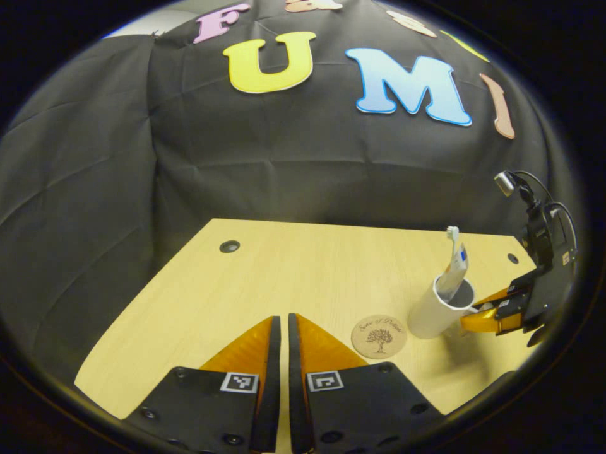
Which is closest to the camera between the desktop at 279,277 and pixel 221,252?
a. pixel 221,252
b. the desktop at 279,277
b.
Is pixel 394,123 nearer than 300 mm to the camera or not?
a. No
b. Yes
a.
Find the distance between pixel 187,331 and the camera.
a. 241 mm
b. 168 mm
a.
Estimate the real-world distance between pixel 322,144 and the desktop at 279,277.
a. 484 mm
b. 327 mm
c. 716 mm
a.
